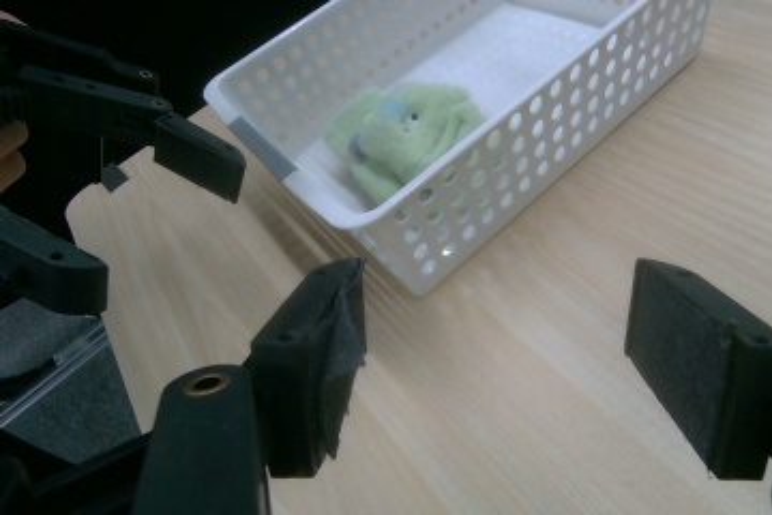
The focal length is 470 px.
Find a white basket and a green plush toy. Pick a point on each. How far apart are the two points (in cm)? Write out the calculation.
White basket: pixel (607, 43), depth ≈ 23.9 cm
Green plush toy: pixel (399, 125), depth ≈ 28.7 cm
Difference across the image ≈ 11.6 cm
Depth difference = 28.7 - 23.9 = 4.8 cm
Distance = √(difference across the image² + depth difference²) = √(11.6² + 4.8²) = 12.6 cm
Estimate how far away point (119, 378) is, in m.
1.112
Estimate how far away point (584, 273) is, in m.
0.251
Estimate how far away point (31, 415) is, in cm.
112.7
